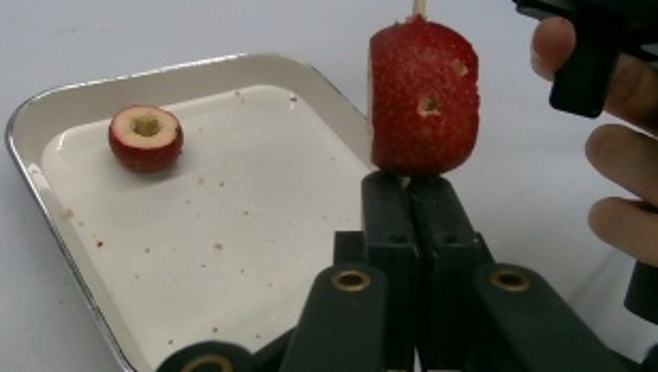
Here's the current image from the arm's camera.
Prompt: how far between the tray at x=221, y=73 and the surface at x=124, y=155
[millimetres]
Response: ~77 millimetres

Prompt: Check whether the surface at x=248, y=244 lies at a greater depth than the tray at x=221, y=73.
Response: no

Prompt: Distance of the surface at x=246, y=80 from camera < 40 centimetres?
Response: yes

